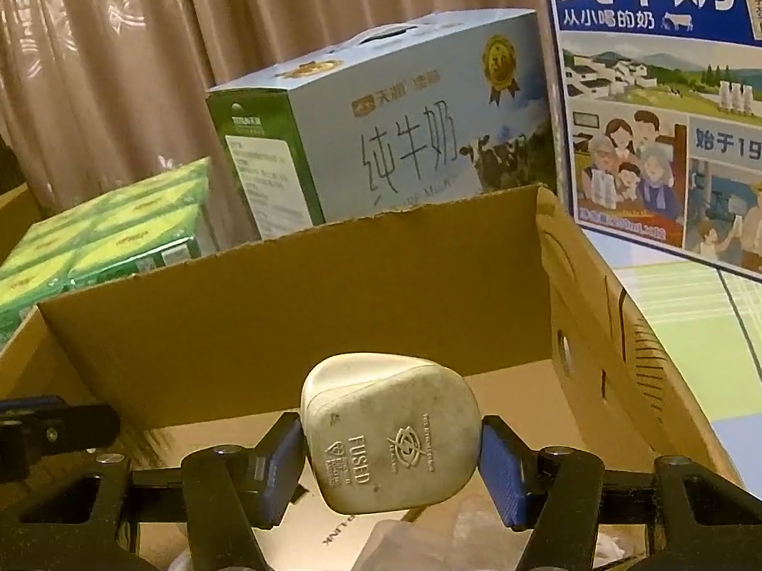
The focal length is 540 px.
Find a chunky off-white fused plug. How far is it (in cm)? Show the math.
Location: (390, 428)
Opposite edges: (306, 438), (480, 421)
Size in the image = √((480 − 306)² + (438 − 421)²) = 175 px
Physical size ≈ 4.2 cm
Depth = focal length × physical size ÷ size in the image = 540 × 4.2 ÷ 175 = 13.0 cm
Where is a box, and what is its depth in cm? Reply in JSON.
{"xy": [490, 286], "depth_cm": 31.5}
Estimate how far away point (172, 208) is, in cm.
48.2
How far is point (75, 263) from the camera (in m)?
0.431
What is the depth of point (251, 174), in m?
0.382
